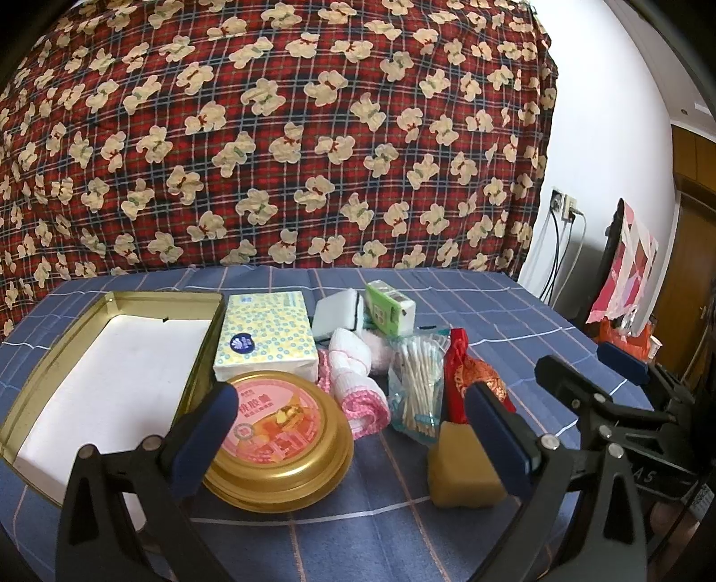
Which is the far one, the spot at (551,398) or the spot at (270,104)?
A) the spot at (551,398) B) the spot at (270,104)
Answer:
B
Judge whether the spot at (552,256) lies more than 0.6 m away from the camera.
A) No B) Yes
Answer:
B
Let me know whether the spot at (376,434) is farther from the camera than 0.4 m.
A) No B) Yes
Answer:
A
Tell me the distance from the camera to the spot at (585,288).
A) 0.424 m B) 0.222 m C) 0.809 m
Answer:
C
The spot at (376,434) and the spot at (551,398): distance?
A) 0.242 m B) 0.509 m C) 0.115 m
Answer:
A
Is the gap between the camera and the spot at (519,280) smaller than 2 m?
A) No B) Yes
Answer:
B
